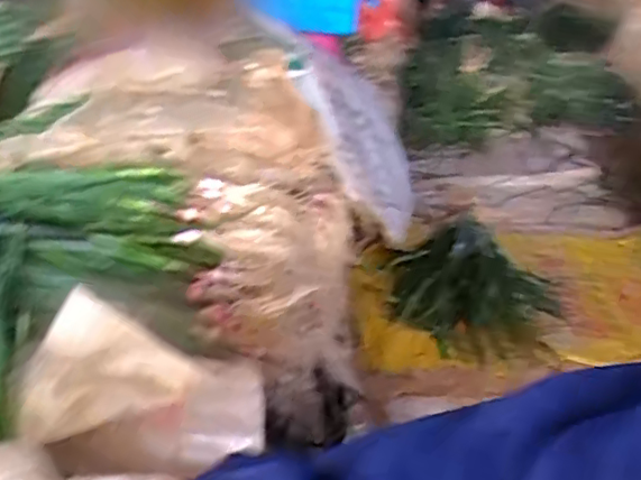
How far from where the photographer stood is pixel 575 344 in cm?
121.1

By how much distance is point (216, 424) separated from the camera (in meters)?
0.60

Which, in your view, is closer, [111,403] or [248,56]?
[111,403]

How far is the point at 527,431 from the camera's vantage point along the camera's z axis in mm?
302

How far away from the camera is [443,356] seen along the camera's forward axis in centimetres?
115.1

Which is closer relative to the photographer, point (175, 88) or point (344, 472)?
point (344, 472)

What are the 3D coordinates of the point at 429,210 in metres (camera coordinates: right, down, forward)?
(0.280, -0.077, 1.715)

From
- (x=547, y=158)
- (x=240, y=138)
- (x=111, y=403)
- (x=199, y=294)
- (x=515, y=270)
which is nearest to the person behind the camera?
(x=111, y=403)

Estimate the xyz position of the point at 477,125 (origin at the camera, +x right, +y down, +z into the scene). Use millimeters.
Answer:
(541, -397, 2295)

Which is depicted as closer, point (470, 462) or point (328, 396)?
point (470, 462)

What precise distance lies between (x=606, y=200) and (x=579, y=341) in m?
0.84

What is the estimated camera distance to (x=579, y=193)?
1931 millimetres

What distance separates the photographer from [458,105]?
2.32 metres

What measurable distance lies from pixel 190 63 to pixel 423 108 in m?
1.28

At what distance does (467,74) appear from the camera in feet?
8.07

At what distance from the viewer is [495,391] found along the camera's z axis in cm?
113.1

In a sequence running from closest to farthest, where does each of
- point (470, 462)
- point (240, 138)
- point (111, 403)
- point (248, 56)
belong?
point (470, 462) → point (111, 403) → point (240, 138) → point (248, 56)

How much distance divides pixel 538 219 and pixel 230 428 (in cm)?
134.0

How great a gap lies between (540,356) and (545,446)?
36.69 inches

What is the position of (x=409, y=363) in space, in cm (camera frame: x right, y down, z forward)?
(14.9, 20.9, 112.0)

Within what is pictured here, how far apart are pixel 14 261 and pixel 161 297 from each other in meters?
0.16

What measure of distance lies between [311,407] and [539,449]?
0.79 meters

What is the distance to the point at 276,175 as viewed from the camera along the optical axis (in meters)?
1.01
